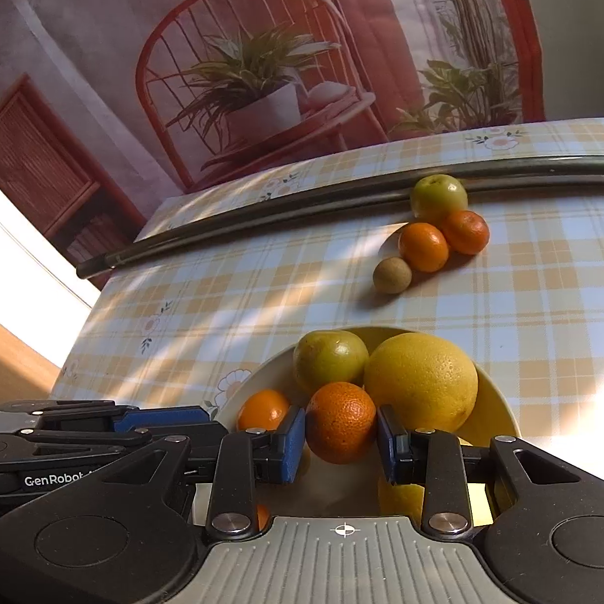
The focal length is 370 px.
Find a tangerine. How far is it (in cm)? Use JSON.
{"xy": [421, 242], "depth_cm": 25.6}
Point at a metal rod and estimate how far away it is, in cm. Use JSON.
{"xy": [575, 169], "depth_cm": 24.9}
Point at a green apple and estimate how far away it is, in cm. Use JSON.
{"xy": [438, 196], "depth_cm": 26.9}
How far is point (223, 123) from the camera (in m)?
0.588
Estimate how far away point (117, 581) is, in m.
0.036
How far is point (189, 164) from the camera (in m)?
0.627
